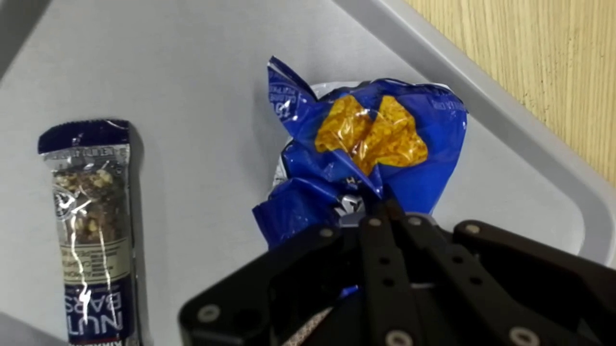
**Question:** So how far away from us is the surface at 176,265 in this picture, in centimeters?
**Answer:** 22.2 cm

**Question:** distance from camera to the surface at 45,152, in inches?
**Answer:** 7.4 in

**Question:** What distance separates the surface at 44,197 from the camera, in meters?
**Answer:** 0.202 m

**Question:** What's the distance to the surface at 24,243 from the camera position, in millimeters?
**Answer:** 206 mm

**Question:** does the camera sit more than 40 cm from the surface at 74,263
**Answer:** no

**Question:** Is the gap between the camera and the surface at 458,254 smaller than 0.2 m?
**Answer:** yes

